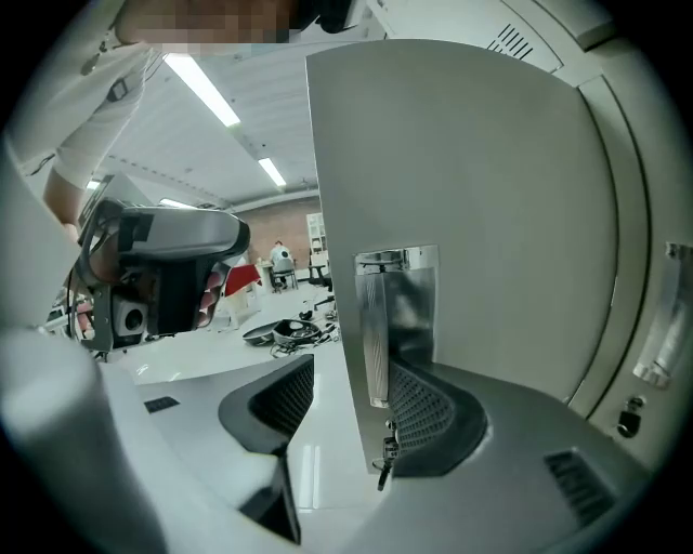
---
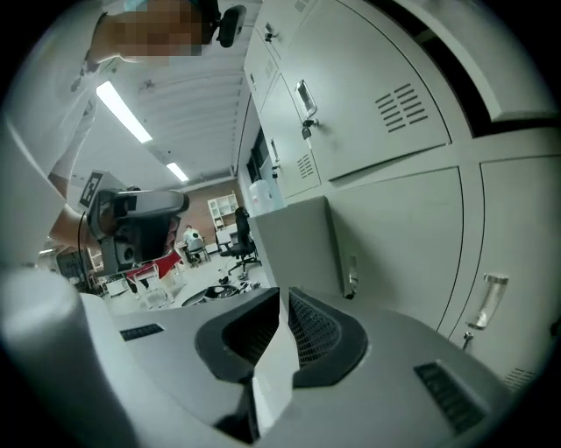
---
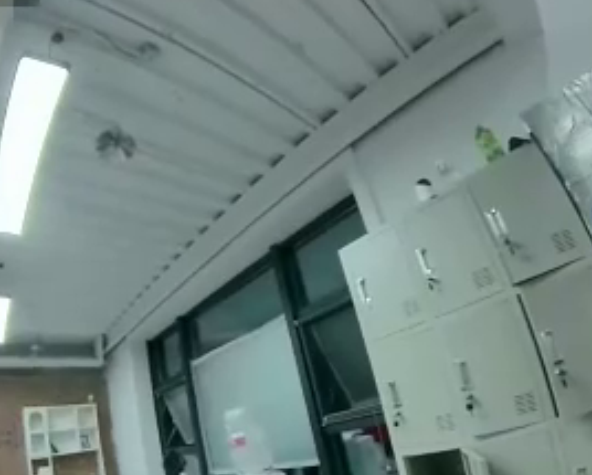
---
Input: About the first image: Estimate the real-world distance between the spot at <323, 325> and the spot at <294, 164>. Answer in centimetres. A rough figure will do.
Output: 351 cm
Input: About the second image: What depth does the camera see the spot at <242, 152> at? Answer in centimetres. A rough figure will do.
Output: 319 cm
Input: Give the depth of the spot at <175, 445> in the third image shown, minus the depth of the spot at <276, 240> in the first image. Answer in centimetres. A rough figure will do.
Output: -108 cm
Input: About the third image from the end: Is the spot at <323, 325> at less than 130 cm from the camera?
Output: no
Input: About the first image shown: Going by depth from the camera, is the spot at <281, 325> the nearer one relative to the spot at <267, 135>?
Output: yes
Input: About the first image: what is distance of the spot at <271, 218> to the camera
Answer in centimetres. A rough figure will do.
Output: 443 cm
